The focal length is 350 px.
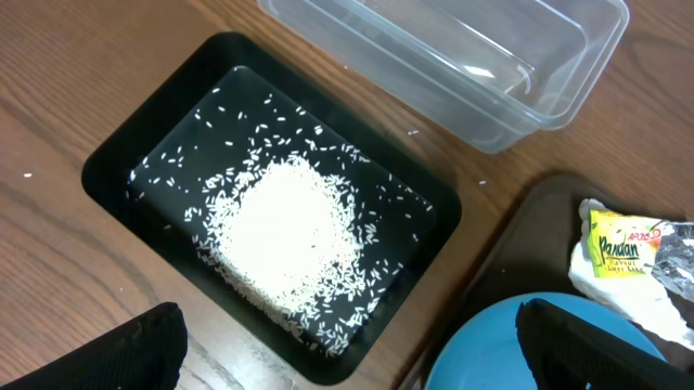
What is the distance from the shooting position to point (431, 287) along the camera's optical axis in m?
0.313

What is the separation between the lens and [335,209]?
322 millimetres

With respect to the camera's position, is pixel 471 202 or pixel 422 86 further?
pixel 471 202

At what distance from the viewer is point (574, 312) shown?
27.3cm

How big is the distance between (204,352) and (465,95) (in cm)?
30.1

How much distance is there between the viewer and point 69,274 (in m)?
0.302

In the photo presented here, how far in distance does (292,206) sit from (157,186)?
0.124 metres

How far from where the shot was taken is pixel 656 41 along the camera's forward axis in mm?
382

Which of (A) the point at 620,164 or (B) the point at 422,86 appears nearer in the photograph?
(B) the point at 422,86

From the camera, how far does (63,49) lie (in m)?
0.346

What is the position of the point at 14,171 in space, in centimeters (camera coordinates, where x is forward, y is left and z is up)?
(31.8, 30.6, 2.2)

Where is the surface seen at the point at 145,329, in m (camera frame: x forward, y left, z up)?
(0.081, 0.047, -0.031)

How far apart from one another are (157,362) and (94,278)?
0.280m

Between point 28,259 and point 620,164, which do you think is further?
point 620,164

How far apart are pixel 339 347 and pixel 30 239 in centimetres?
28.7

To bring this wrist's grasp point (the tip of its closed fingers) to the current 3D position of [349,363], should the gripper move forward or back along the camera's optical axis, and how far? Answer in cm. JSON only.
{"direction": "forward", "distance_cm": 18.0}

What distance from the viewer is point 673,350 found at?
30.9 centimetres

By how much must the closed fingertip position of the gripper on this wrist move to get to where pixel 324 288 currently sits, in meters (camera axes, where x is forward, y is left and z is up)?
(0.212, 0.021, -0.047)

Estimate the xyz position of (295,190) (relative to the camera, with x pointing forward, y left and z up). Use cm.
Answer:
(32.4, 5.0, 0.5)

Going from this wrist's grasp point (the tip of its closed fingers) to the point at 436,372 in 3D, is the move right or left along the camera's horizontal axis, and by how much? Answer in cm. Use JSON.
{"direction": "right", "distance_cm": 6.7}

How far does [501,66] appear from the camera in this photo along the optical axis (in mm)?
367

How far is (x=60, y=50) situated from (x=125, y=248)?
21.4 cm

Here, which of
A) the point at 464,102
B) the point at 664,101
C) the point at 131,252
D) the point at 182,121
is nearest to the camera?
the point at 464,102

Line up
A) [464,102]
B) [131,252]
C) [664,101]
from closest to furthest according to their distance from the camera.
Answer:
1. [464,102]
2. [131,252]
3. [664,101]

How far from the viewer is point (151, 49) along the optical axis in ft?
1.149

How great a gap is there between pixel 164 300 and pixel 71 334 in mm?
79

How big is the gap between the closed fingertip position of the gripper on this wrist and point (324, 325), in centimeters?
22.1
